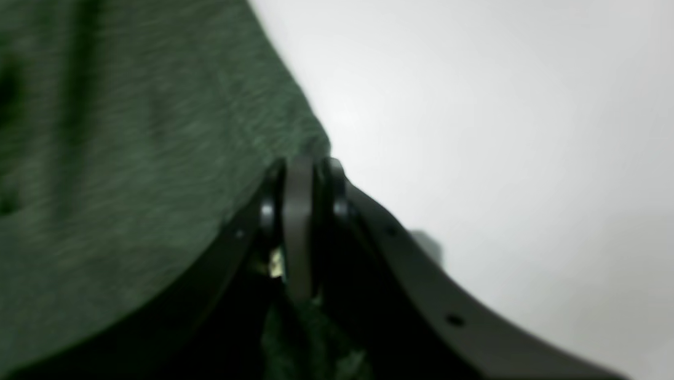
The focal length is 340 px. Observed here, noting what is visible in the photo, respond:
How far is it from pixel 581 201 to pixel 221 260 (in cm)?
11.4

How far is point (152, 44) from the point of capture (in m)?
0.124

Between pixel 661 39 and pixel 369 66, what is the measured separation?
9.9 centimetres

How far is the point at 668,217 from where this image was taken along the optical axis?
11.2cm

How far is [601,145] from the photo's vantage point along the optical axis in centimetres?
11.4

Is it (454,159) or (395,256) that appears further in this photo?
(454,159)

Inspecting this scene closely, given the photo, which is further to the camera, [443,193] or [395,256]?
[443,193]

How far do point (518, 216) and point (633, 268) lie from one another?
0.135ft

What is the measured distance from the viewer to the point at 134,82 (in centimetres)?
12.3

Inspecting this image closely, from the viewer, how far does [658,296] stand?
0.361 ft

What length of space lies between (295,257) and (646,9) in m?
0.143

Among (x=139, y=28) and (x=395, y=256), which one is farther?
(x=139, y=28)

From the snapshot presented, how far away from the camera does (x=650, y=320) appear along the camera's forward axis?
0.360 feet

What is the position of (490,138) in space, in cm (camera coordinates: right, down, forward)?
(5.2, -1.7, 11.5)

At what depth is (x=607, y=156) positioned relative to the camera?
0.372 ft

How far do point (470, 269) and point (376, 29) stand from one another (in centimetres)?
8.7

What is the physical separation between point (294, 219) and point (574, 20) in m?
0.115

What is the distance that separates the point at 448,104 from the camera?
116mm

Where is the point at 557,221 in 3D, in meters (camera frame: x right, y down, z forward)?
(0.073, 0.011, 0.113)

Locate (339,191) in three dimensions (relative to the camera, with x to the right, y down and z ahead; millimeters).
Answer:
(1, 1, 98)

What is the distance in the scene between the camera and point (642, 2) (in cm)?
11.6
